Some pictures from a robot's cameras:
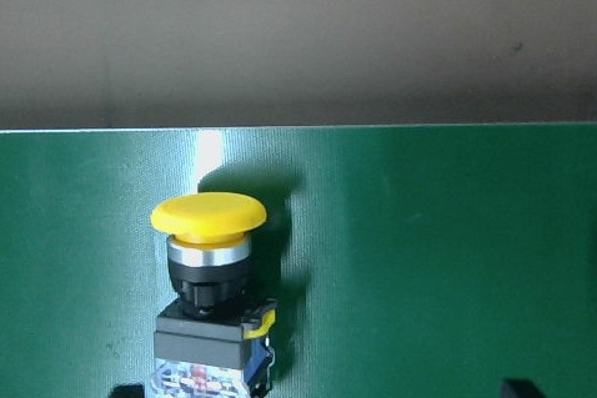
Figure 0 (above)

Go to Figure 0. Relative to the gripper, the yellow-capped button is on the left.
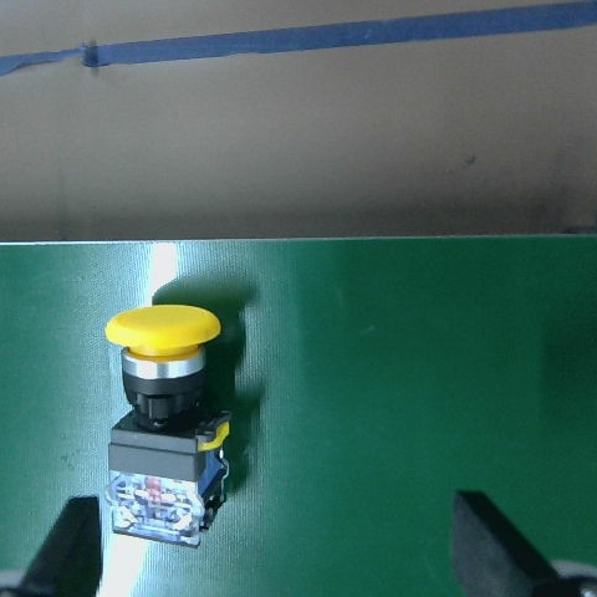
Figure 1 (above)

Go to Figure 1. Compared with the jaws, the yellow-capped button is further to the left in the image.
